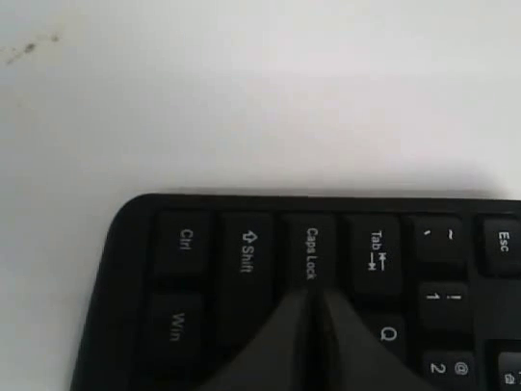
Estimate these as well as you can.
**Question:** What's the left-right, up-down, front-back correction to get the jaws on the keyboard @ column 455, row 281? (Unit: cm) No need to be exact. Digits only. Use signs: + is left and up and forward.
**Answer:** [-4, 1, 2]

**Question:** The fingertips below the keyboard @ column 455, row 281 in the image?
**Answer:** yes

